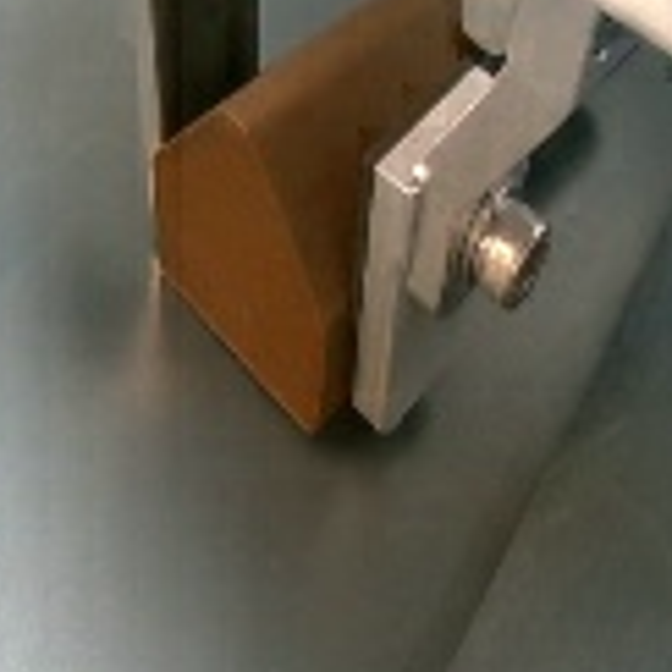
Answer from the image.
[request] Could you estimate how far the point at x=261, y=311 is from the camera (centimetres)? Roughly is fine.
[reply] It's about 13 centimetres away.
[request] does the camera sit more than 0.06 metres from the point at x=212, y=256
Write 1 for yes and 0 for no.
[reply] 1
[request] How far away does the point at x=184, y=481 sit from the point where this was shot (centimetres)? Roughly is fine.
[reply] About 14 centimetres.
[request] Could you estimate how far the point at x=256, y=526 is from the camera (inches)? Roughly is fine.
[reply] The point at x=256, y=526 sits about 5 inches away.
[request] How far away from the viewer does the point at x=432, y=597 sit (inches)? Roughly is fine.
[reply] Somewhere near 5 inches.
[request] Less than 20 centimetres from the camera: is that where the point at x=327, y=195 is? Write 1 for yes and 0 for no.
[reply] 1
